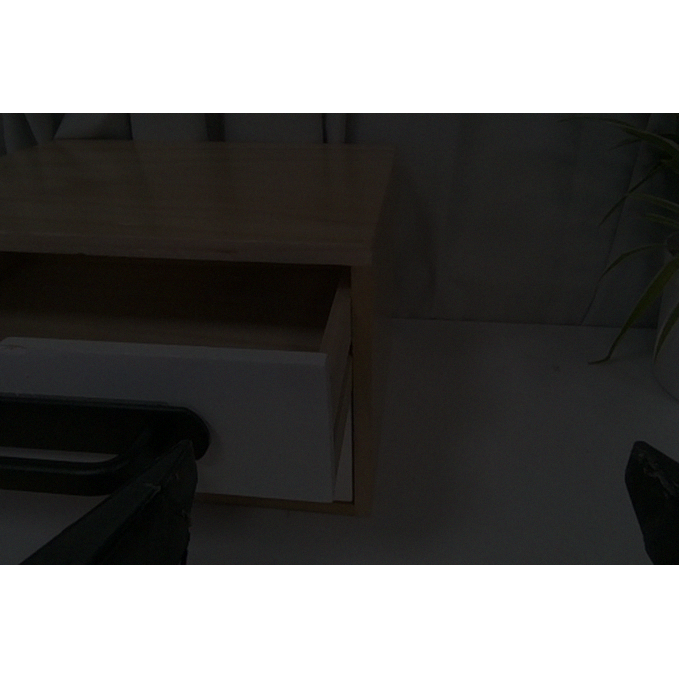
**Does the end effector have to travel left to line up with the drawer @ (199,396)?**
Yes.

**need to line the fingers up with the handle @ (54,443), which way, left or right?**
Left.

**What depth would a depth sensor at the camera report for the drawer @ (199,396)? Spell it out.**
Twenty-two centimetres.

